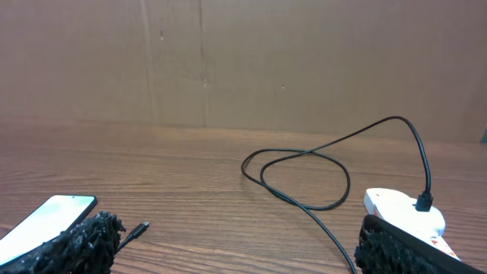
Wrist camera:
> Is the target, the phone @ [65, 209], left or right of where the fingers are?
Left.
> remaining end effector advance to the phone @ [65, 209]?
20.8 cm.
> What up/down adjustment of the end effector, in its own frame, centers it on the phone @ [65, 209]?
17.6 cm down.
